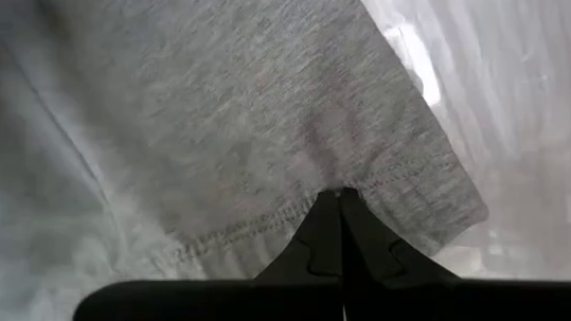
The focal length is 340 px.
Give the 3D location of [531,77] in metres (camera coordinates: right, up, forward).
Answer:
(0.050, 0.017, 0.066)

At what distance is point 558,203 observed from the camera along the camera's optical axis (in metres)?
0.070

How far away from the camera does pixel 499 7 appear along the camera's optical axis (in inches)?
2.54

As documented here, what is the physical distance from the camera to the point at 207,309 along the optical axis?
0.035 m

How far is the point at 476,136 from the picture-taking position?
7.2 centimetres

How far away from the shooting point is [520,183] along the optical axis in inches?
2.83

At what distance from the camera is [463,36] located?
0.221 feet

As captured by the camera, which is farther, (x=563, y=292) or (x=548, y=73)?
(x=548, y=73)

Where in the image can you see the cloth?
[227, 119]

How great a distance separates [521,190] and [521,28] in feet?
0.112

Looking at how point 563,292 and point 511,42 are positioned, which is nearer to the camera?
point 563,292

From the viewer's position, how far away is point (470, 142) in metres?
0.073

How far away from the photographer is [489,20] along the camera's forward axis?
0.214 feet

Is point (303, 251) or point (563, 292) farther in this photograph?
point (303, 251)

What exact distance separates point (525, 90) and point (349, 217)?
4.6cm

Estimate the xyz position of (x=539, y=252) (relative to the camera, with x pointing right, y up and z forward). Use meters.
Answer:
(0.057, -0.021, 0.074)
